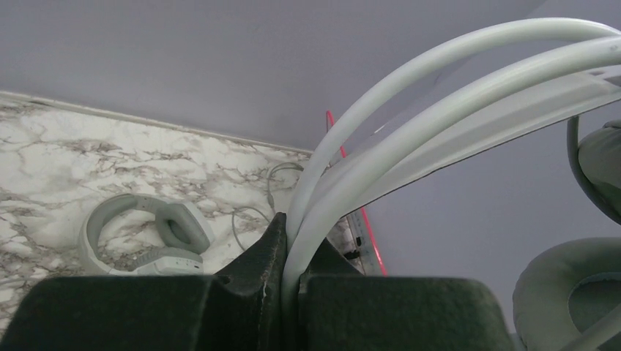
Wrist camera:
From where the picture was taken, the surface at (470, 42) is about 8 centimeters away.
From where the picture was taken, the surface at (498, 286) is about 73 centimeters away.
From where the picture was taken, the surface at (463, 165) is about 82 centimeters away.
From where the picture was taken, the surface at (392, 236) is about 97 centimeters away.
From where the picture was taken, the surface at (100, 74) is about 60 centimeters away.
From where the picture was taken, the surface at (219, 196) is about 74 centimeters away.
